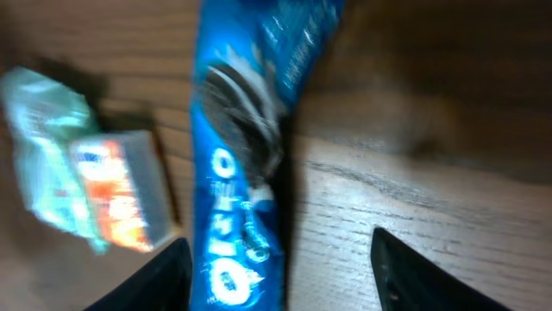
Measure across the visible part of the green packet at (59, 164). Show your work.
True size ≈ 11.2 cm
Edges: (44, 76), (72, 234)
Size in pixels = √((72 - 44)² + (234 - 76)²) = 160 px
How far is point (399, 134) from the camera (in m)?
0.108
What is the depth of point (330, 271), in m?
0.143
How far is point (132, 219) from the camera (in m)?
0.168
